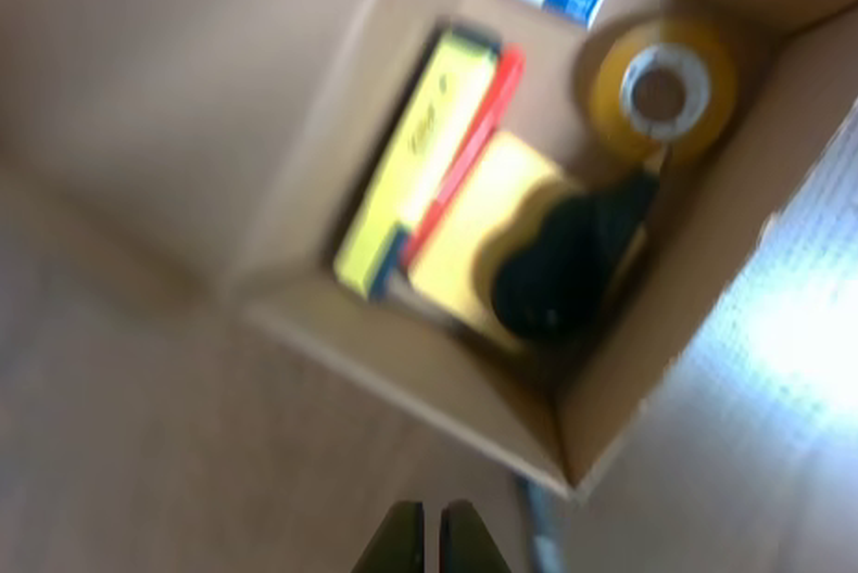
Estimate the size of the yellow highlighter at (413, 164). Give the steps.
Actual size ≈ 11.8 cm
Edges: (353, 289), (477, 34)
Size in the image = √((477 − 353)² + (289 − 34)²) = 284 px
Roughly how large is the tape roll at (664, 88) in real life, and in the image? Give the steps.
Actual size ≈ 5.9 cm
Edges: (592, 87), (737, 93)
Size in the image = √((737 − 592)² + (93 − 87)²) = 145 px
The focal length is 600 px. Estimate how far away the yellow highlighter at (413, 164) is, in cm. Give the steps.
Distance from the camera = focal length × actual size / size in the image = 600 × 11.8 / 284 = 24.9 cm
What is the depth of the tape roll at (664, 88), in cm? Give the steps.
Distance from the camera = focal length × actual size / size in the image = 600 × 5.9 / 145 = 24.4 cm
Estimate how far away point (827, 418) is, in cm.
28.3
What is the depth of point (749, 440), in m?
0.291
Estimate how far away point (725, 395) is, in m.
0.287
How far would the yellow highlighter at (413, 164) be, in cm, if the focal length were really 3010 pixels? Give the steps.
Distance from the camera = focal length × actual size / size in the image = 3010 × 11.8 / 284 = 125.1 cm
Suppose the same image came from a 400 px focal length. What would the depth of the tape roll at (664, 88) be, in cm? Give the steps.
Distance from the camera = focal length × actual size / size in the image = 400 × 5.9 / 145 = 16.3 cm
